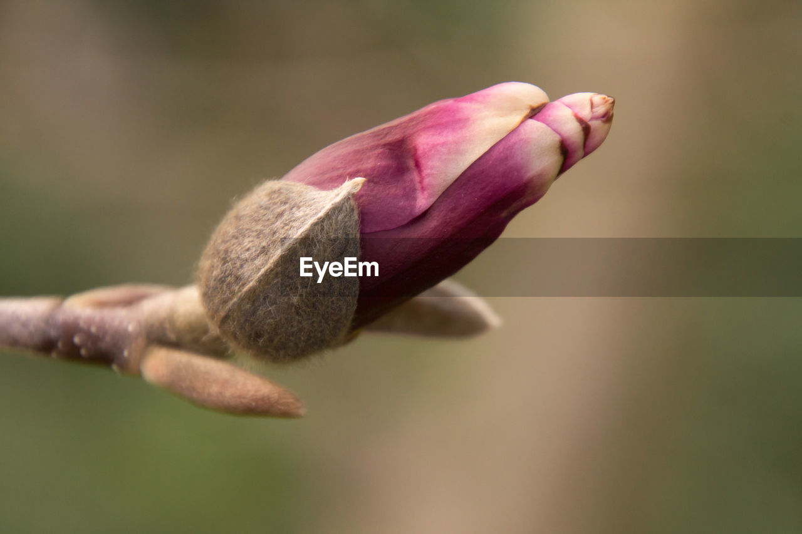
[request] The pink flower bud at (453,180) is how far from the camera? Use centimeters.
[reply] Approximately 9.3 centimeters
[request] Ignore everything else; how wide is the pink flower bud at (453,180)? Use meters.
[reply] Approximately 0.017 meters
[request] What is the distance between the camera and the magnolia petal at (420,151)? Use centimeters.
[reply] Approximately 9.5 centimeters
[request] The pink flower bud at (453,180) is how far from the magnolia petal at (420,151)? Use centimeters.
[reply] Approximately 0.5 centimeters
